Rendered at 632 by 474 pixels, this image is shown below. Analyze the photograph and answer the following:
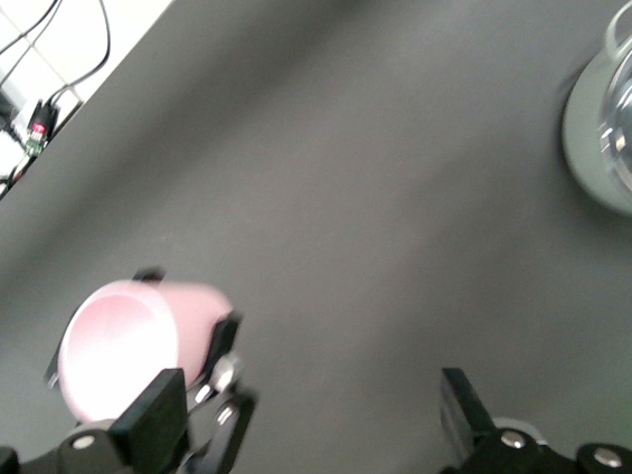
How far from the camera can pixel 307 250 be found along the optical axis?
68.3 centimetres

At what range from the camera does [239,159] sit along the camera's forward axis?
675 millimetres

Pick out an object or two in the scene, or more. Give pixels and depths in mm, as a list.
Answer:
- cup (124,347): 296 mm

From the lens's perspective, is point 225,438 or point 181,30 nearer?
point 225,438

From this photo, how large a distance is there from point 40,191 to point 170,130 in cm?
26.6

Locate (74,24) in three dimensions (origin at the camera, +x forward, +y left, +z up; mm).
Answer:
(684, 379, 335)

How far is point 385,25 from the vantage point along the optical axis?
1.956 feet

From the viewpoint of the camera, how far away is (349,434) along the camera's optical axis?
28.78 inches

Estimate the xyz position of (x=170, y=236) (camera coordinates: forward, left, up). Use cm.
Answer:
(72.4, 23.9, 0.1)

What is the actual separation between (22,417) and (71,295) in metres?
0.292

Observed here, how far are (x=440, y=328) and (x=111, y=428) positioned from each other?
607 millimetres

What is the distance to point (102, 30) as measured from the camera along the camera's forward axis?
67.8 cm

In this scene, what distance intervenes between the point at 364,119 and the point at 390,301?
0.918 ft

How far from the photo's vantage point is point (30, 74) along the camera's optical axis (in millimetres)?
715

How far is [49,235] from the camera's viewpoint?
0.766 metres

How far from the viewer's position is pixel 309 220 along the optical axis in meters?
0.673

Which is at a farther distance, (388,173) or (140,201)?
(140,201)

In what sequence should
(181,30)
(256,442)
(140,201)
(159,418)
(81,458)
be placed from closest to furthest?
(81,458) < (159,418) < (181,30) < (140,201) < (256,442)
